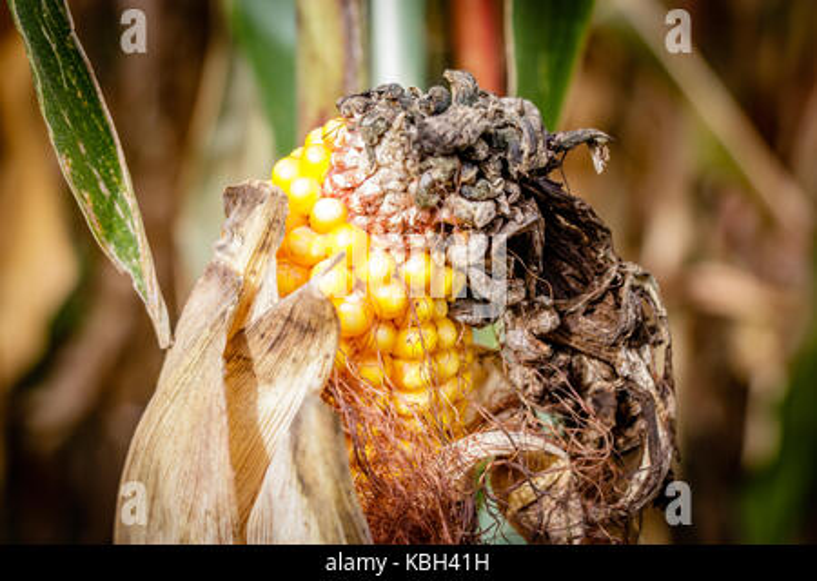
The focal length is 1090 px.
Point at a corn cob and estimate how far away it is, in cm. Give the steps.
Location: (374, 289)
Edge pixels: (295, 151), (454, 434)
Size in pixels = sqrt((454 - 295)^2 + (434 - 151)^2) = 325 px
Physical size: about 7.6 cm
Depth = focal length * physical size / size in pixels = 1090 * 7.6 / 325 = 25.5 cm
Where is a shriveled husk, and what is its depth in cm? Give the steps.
Location: (246, 407)
Edge pixels: (235, 541), (260, 182)
Size in pixels = sqrt((260 - 235)^2 + (541 - 182)^2) = 360 px
Physical size: about 7.8 cm
Depth = focal length * physical size / size in pixels = 1090 * 7.8 / 360 = 23.6 cm
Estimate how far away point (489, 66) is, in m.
0.350
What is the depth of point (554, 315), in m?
0.266
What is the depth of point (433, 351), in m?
0.260
